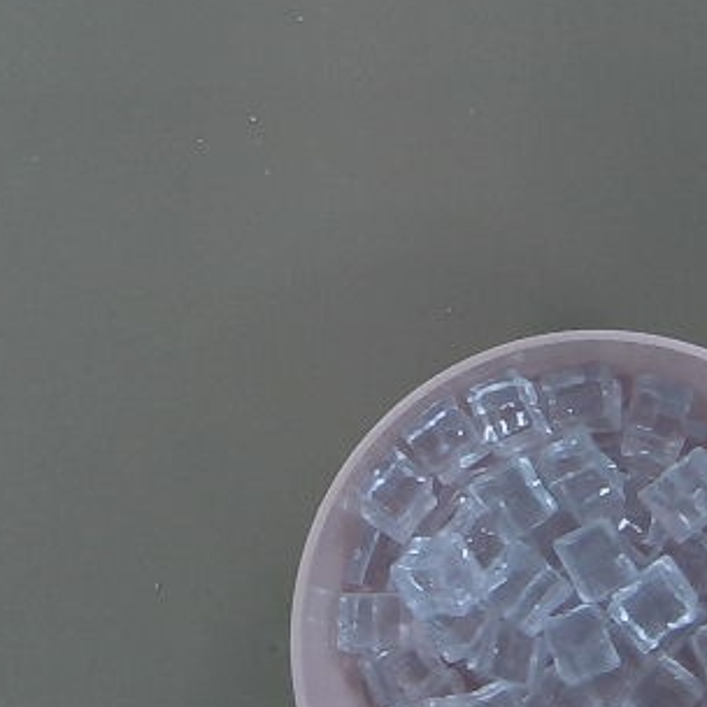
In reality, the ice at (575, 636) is 0.020 meters wide.
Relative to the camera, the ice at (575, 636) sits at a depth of 0.372 meters.
